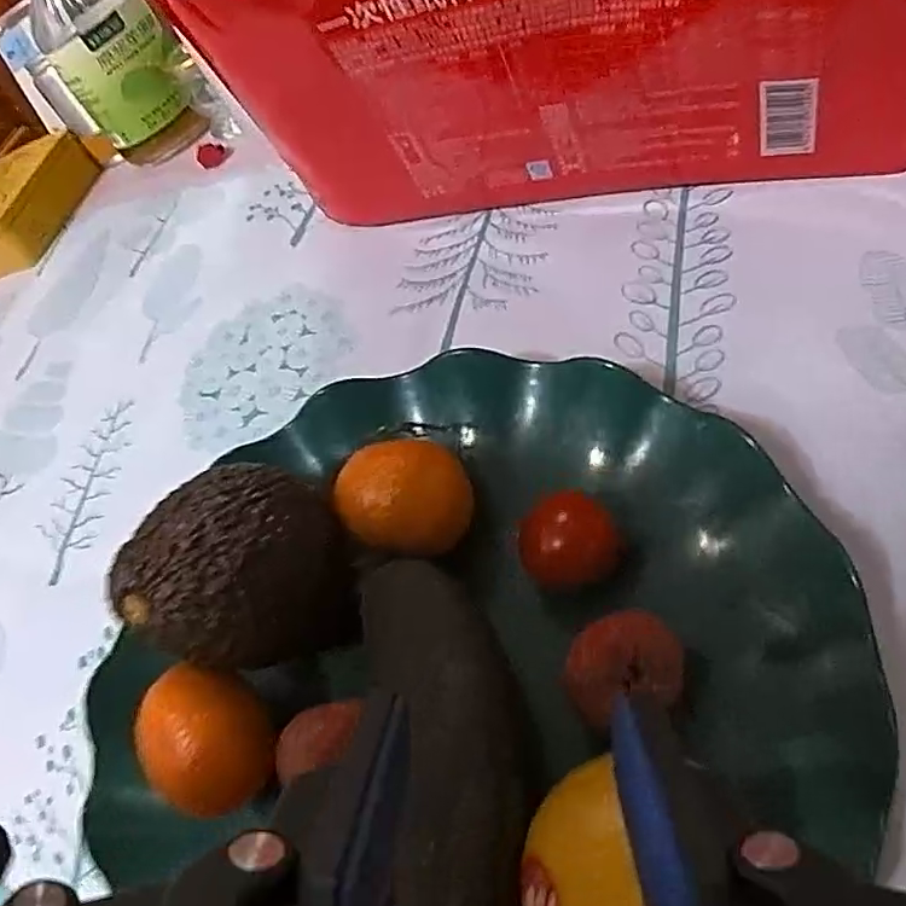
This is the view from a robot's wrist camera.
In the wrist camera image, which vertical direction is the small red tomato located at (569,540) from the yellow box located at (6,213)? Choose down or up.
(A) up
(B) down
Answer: (B)
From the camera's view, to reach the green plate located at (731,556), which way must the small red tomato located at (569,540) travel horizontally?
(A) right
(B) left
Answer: (A)
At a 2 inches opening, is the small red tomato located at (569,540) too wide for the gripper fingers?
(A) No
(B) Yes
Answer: (A)
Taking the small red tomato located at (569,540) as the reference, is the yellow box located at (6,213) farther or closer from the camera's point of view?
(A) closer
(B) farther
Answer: (B)
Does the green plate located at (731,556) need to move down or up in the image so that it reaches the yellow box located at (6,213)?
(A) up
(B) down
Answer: (A)
